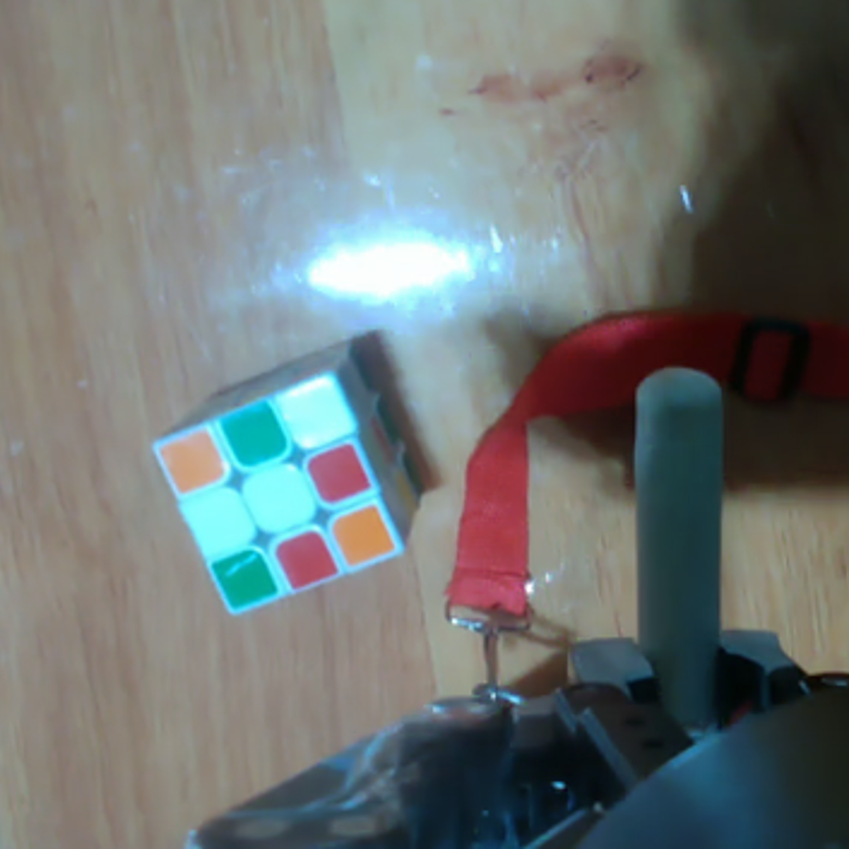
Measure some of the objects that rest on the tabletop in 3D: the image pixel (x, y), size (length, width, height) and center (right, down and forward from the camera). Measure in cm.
rubik's cube: [297, 477], [5.9, 5.9, 5.6], [-3.6, 1.1, 33.0] cm

